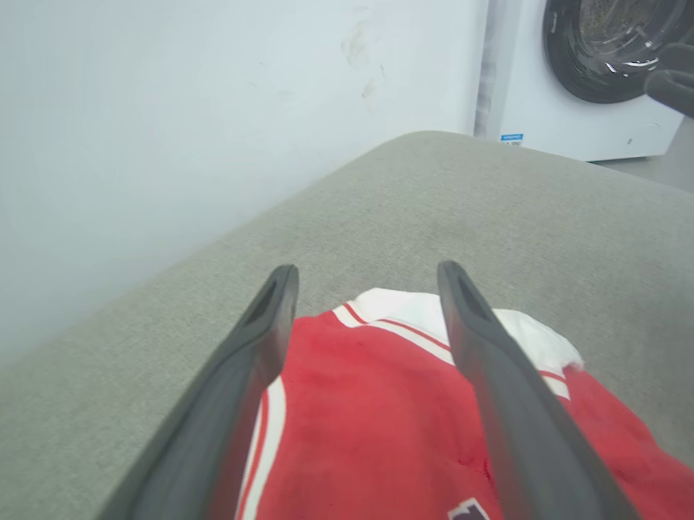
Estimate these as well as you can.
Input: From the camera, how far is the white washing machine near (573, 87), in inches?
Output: Roughly 41.0 inches from the viewpoint.
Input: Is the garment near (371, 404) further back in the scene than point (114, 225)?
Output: No.
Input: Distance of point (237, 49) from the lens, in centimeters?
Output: The depth is 50.7 centimeters.
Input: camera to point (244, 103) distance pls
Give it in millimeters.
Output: Approximately 547 millimeters.
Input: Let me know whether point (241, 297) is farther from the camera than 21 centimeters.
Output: Yes.
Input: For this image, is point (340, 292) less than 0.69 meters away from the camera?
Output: Yes.
